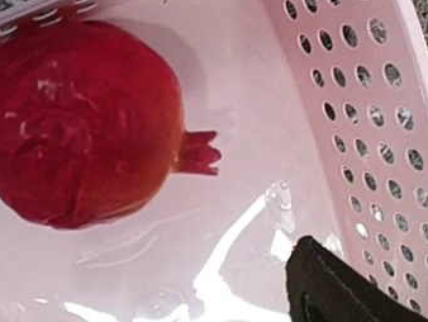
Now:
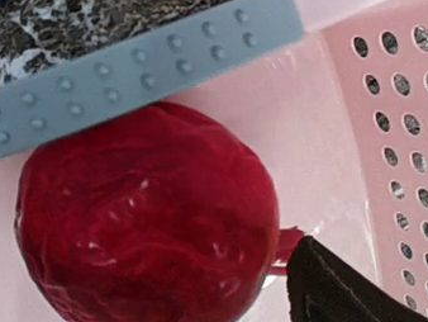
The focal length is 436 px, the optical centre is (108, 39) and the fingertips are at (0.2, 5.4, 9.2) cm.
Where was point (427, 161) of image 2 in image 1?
[345, 73]
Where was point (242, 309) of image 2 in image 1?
[144, 184]
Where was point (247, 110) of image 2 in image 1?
[180, 40]
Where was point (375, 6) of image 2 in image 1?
out of view
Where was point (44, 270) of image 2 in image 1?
out of view
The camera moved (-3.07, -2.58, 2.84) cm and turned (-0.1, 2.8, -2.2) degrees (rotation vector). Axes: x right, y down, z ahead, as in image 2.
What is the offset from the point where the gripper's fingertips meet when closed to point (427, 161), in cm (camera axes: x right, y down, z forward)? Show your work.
Same point in image 1: (345, 73)
Lens distortion: too large to triangulate
Depth by eye ≈ 11.6 cm
Right of the camera ≈ 10.8 cm
Down from the camera ≈ 4.1 cm
From the fingertips = (right, down, depth) − fingertips = (10.8, 4.1, 11.6) − (0.2, 5.4, 9.2) = (10.6, -1.3, 2.4) cm
Would the fingertips close on that exact spot? no
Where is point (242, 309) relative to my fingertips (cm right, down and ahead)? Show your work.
Same point in image 1: (144, 184)
Lens distortion: too large to triangulate
Depth by eye ≈ 9.1 cm
Right of the camera ≈ 3.4 cm
Down from the camera ≈ 6.8 cm
From the fingertips = (right, down, depth) − fingertips = (3.4, 6.8, 9.1) − (0.2, 5.4, 9.2) = (3.2, 1.4, -0.1) cm
Would the fingertips close on that exact spot? maybe
